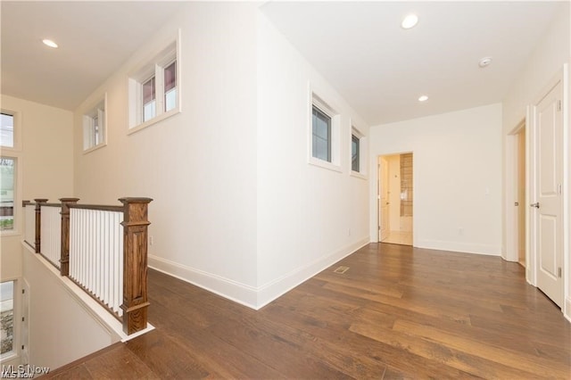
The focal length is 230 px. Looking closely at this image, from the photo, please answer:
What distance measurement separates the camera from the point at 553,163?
2.16 meters

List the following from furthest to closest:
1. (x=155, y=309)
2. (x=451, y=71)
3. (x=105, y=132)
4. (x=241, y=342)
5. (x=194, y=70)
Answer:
(x=105, y=132), (x=451, y=71), (x=194, y=70), (x=155, y=309), (x=241, y=342)

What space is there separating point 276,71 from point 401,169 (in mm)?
6425

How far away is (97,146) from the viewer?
4422 mm

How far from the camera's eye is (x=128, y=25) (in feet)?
9.48

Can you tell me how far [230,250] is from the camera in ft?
7.45

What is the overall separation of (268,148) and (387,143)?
3923 millimetres

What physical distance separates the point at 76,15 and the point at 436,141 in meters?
5.97

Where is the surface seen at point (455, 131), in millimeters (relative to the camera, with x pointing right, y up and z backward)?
(3303, 1136, -4426)

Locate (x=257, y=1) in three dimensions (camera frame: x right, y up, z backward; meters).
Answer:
(-0.25, 1.70, -2.05)

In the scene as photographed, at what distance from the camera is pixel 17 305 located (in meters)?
4.73

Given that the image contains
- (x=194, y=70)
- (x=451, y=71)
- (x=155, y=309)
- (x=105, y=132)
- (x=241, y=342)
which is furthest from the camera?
(x=105, y=132)

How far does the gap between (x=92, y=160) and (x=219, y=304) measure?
4.59 metres

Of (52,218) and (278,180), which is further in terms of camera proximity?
(52,218)

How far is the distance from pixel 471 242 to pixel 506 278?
5.27ft

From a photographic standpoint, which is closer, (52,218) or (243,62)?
(243,62)

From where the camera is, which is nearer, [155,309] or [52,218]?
[155,309]

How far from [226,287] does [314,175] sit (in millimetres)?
1675

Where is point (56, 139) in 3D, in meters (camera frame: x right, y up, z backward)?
(-5.49, 1.21, -5.46)

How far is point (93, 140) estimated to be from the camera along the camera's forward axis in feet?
17.3

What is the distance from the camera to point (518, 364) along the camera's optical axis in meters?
1.35

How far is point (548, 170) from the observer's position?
7.41 ft

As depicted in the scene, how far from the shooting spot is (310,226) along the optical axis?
2.86 m
